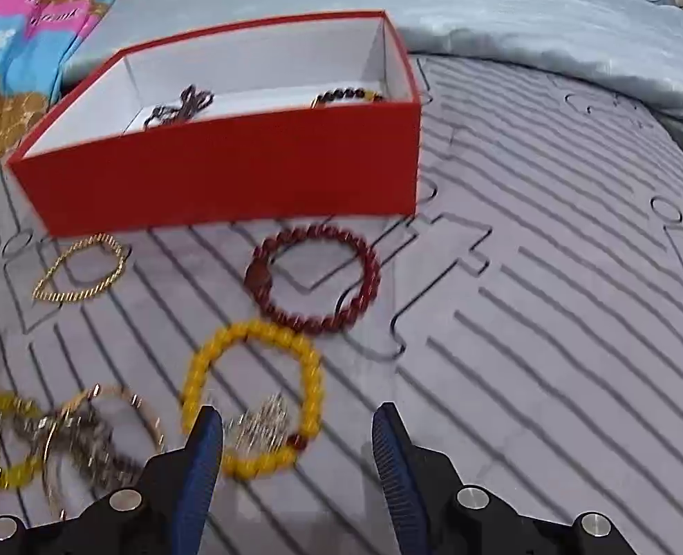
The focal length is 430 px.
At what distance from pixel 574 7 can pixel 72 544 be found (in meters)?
0.73

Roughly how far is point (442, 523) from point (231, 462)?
0.10 m

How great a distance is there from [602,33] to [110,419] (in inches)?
24.06

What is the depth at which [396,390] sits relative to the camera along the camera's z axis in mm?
161

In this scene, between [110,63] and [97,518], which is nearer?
[97,518]

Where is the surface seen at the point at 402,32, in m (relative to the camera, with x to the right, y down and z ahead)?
(0.063, -0.234, 0.358)

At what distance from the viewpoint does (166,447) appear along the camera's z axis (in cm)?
14.8

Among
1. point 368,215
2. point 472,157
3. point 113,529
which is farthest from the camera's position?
point 472,157

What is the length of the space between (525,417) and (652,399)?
0.215 ft

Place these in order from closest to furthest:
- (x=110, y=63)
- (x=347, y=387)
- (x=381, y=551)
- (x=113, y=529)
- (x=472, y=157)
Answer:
(x=113, y=529)
(x=381, y=551)
(x=347, y=387)
(x=472, y=157)
(x=110, y=63)

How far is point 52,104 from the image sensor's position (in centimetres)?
41.5

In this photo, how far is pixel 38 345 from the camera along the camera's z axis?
18.1 cm

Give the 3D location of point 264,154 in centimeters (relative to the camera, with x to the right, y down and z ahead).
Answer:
(-3.5, -5.7, 19.0)

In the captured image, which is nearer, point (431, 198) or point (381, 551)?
point (381, 551)

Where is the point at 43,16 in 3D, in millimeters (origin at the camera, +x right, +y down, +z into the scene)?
(-459, -442, 471)

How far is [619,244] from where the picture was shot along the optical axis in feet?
0.67

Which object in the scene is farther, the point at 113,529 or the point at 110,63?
the point at 110,63

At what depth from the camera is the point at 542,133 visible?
0.28m

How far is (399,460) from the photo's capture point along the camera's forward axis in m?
0.09

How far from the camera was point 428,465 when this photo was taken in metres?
0.09

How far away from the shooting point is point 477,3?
0.42 meters

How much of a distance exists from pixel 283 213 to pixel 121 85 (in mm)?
222

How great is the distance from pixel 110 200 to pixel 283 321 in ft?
0.40
